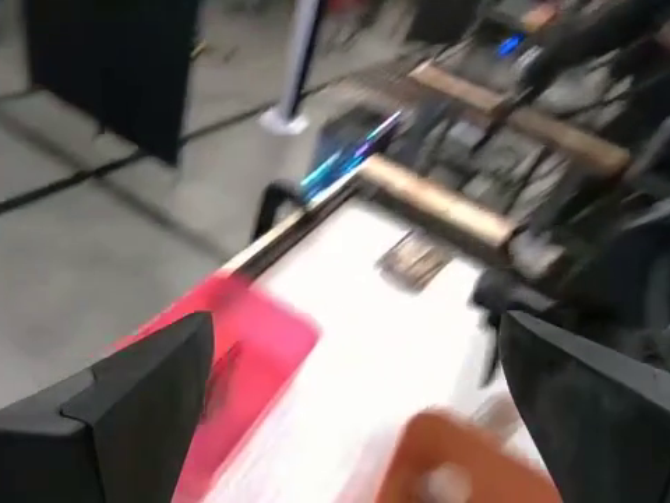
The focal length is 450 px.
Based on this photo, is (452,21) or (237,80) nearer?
(237,80)

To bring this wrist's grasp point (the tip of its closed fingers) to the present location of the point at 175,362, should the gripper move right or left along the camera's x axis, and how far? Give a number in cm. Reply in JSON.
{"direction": "left", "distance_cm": 3.6}

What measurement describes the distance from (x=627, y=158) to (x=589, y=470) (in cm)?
168.7

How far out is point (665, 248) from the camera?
27.2 centimetres

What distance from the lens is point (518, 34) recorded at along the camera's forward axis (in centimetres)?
254.2

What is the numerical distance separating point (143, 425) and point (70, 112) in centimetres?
278.9

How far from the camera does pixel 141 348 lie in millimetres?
81

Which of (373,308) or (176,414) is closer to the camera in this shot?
(176,414)

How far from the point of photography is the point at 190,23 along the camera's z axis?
1.681 m

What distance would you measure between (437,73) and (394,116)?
0.448 meters

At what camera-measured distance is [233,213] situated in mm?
2075

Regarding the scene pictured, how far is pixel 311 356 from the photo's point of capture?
1.609 ft

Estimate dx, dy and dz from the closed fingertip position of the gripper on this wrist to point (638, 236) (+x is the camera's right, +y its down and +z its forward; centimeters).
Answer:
(17.6, -2.9, 16.7)

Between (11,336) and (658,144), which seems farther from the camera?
(11,336)

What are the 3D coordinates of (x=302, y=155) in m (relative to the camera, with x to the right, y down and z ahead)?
(-0.198, -0.569, 2.699)

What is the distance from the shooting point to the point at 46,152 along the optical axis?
2043mm

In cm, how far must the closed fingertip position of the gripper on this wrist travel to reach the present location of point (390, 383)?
40.7

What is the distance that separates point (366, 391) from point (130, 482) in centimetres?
42.8

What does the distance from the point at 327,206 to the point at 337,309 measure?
0.216 metres

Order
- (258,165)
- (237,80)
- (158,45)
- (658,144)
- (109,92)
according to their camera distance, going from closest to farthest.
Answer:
(658,144)
(158,45)
(109,92)
(258,165)
(237,80)

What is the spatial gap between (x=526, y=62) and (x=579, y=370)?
1.633m

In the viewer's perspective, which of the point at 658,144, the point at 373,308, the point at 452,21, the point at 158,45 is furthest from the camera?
the point at 452,21

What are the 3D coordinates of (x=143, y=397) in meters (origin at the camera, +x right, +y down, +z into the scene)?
(-0.030, 0.023, 0.070)

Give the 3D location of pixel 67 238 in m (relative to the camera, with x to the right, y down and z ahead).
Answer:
(-1.015, -0.050, 1.672)

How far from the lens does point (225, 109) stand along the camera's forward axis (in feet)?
9.477

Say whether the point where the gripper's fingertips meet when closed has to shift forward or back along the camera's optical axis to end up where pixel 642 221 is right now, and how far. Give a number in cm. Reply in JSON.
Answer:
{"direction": "forward", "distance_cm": 16.5}

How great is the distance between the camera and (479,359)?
56.4 cm
